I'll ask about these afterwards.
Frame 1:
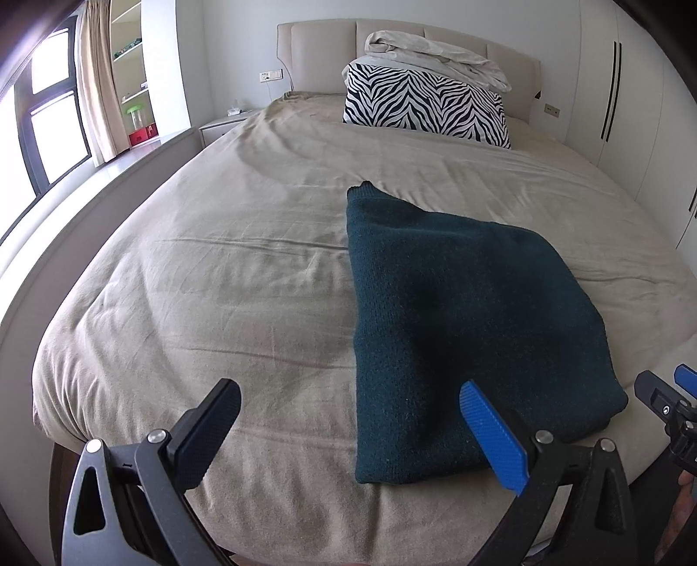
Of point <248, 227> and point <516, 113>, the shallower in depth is point <248, 227>.
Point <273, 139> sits 61.5 centimeters from the camera.
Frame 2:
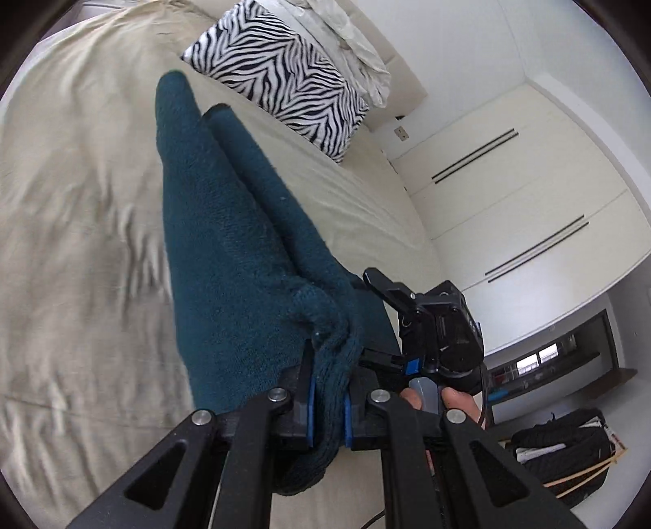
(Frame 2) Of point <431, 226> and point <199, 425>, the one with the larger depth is point <431, 226>.
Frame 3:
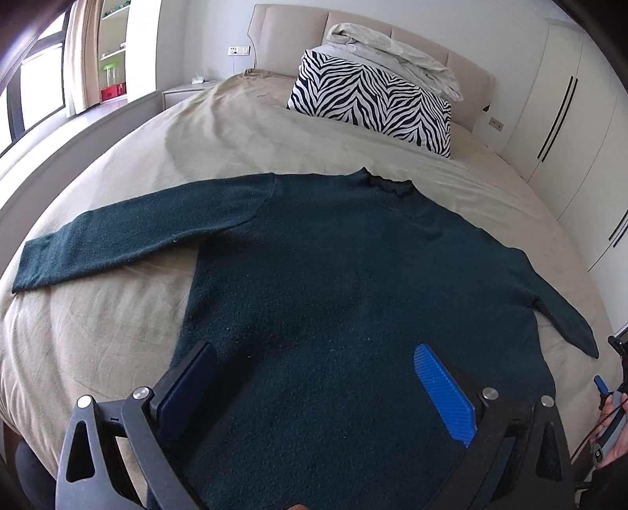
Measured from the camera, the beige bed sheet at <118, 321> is 17.3 centimeters away.
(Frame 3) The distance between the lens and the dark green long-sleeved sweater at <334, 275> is 25.6 centimeters.
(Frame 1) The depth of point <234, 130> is 78.4 centimeters.
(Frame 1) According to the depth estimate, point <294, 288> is 25.5 centimeters from the camera.
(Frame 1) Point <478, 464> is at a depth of 12.7 centimeters.
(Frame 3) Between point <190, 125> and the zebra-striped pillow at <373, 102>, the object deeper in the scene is the zebra-striped pillow at <373, 102>.
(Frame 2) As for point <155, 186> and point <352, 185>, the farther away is point <352, 185>.
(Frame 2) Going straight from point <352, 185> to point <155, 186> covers 60.2 centimeters.
